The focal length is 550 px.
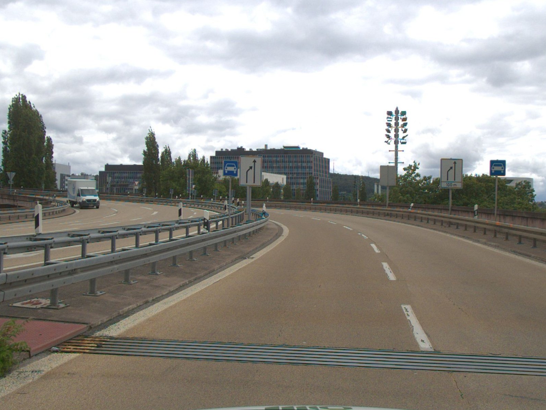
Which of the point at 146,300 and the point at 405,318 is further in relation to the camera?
the point at 146,300

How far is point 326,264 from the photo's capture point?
47.3 ft

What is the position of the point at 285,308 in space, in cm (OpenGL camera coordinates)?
(19, -153, -857)

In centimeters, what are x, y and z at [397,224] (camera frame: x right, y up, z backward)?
(767, -113, -3401)

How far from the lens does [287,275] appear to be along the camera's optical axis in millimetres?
12401

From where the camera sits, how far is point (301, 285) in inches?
429

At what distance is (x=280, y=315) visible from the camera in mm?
8042

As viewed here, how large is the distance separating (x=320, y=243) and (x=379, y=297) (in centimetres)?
1225

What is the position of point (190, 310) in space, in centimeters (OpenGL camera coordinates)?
(-123, -150, -820)

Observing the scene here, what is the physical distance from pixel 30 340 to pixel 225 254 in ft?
34.1

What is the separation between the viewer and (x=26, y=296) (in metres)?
6.37

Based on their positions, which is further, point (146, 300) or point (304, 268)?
point (304, 268)

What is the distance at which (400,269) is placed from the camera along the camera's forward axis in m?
13.5

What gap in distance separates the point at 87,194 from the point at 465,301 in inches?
2281

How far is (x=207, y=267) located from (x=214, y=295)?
145 inches

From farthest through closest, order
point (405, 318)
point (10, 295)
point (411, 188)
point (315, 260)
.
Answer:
point (411, 188) → point (315, 260) → point (405, 318) → point (10, 295)

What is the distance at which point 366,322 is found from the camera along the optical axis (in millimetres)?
7625

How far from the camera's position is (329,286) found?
1085 cm

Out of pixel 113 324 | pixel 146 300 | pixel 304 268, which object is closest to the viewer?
pixel 113 324

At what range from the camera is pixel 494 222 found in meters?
24.8

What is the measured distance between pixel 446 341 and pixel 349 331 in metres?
1.19

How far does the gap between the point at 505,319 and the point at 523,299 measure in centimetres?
182

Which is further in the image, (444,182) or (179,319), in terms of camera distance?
(444,182)
